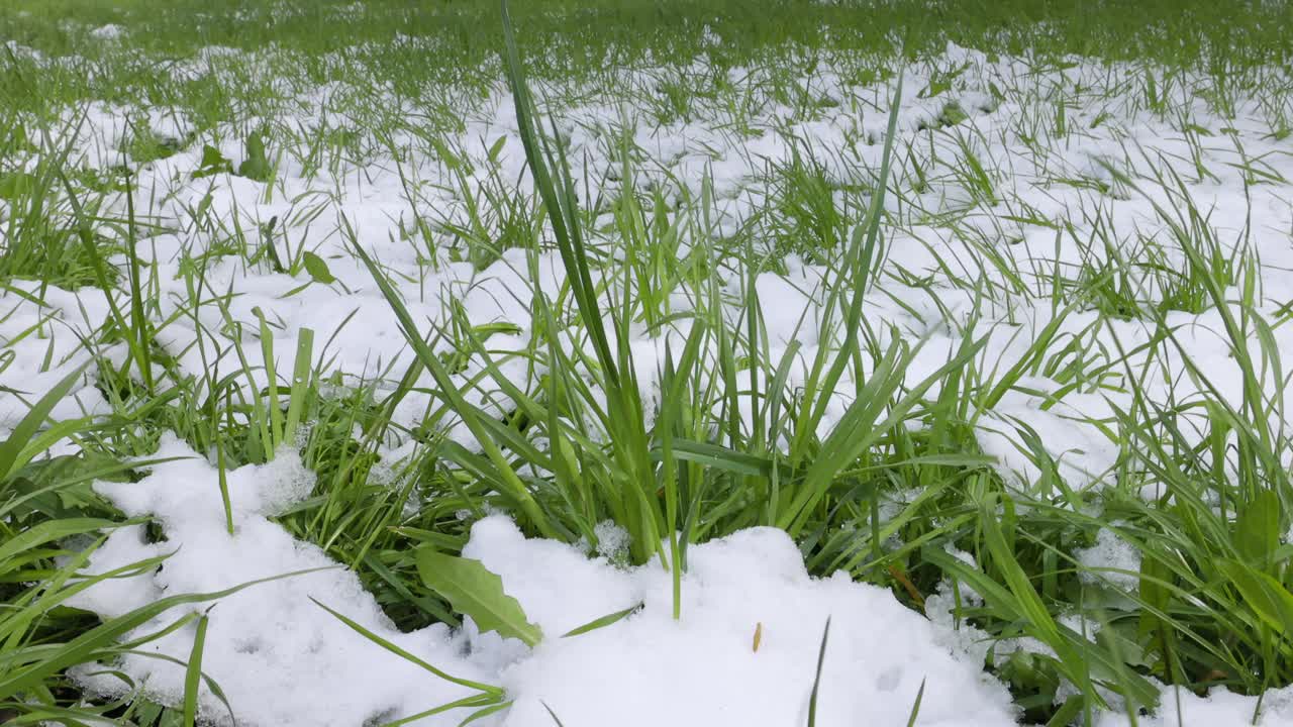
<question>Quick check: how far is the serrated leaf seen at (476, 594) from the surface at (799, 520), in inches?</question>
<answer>5.5 in</answer>
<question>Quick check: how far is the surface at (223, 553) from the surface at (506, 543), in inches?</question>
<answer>4.9 in</answer>
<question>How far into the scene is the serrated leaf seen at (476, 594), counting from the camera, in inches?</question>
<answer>13.4 in</answer>
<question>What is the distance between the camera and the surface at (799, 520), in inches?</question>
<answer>14.6 in</answer>
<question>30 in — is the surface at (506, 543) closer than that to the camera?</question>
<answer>yep</answer>
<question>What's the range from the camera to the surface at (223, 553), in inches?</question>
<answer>15.0 in</answer>
